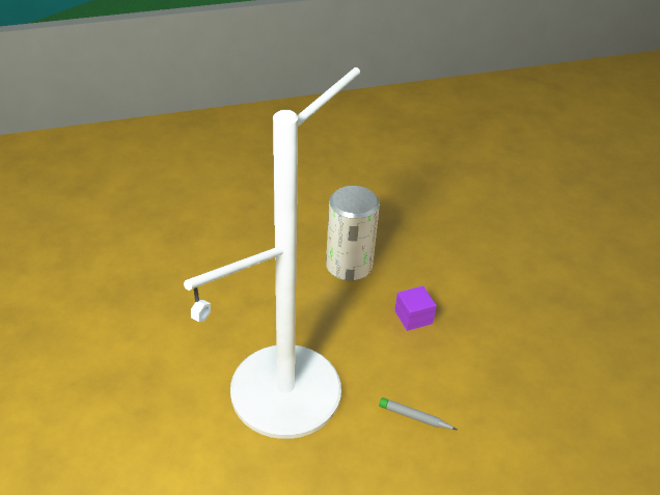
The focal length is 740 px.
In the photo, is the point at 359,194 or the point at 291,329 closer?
the point at 291,329

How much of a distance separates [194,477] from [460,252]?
1.655 feet

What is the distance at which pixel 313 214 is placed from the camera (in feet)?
3.706

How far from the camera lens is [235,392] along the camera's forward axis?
0.863 meters

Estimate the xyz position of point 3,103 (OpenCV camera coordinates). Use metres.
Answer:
(-0.544, -0.241, 1.216)

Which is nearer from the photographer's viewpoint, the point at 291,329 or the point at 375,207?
the point at 291,329

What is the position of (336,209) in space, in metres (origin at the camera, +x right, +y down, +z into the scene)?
(0.009, -0.049, 0.953)

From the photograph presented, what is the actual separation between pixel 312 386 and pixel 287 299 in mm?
165

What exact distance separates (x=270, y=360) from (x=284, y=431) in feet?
0.338

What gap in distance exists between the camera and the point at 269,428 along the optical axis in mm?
830

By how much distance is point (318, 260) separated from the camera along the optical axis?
1054mm

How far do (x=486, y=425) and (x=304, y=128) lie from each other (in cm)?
64.6

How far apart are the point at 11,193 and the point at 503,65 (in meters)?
0.938

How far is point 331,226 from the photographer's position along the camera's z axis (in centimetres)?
97.7

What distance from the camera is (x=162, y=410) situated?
2.811ft

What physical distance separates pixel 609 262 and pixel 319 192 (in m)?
0.443

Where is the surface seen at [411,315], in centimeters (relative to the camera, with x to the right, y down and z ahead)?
(10.4, 8.8, 94.4)

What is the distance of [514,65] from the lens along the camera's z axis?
1474mm

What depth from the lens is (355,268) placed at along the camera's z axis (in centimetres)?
100.7

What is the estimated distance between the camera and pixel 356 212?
3.108 feet
